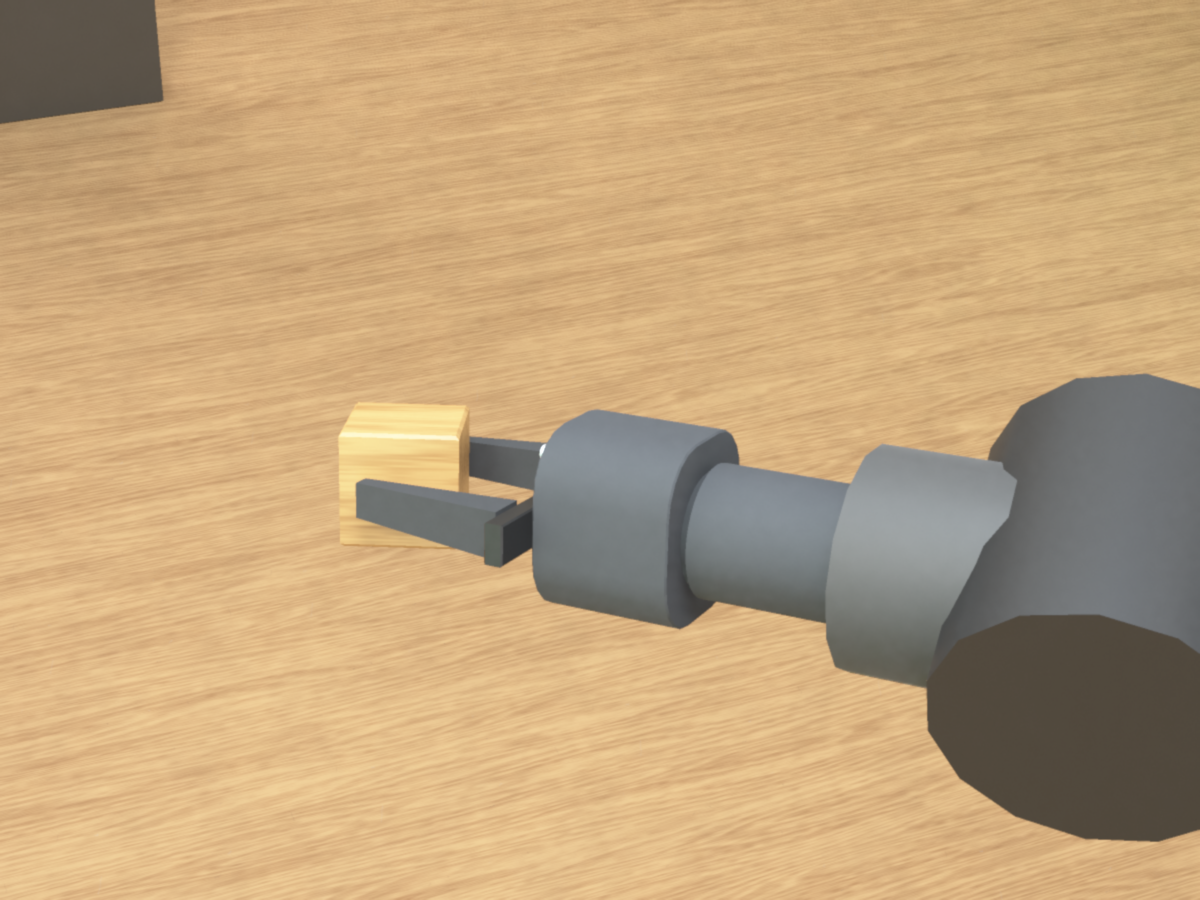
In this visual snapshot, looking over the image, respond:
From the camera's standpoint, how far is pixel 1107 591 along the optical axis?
1.543 feet

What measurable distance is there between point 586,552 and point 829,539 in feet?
0.234

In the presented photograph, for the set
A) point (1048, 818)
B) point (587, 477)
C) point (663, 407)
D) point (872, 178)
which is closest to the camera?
point (1048, 818)

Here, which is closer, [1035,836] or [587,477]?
[587,477]

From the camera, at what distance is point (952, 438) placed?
2125 millimetres

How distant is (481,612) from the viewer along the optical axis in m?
1.897

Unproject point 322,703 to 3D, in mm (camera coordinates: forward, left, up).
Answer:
(1804, 254, -232)

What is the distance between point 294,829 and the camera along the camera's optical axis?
67.14 inches

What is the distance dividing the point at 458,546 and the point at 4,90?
1.955 metres

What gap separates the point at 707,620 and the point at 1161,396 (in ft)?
4.603

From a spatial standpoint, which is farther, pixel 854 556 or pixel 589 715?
pixel 589 715

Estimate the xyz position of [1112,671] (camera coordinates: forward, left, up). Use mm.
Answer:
(476, -124, -53)

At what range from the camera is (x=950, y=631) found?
499 millimetres

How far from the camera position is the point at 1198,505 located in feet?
1.621

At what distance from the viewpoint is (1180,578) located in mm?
476

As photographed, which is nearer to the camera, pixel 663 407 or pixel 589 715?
pixel 589 715

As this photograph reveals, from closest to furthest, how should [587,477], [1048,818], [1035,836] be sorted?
1. [1048,818]
2. [587,477]
3. [1035,836]

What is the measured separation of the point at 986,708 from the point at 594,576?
12.3 centimetres

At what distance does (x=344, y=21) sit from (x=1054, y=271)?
3.219 feet

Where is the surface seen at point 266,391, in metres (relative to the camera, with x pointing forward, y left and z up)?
(2.091, 0.354, 0.062)

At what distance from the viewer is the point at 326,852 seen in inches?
66.59

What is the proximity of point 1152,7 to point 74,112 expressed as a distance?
1493 millimetres

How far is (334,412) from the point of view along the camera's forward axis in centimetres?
207.7
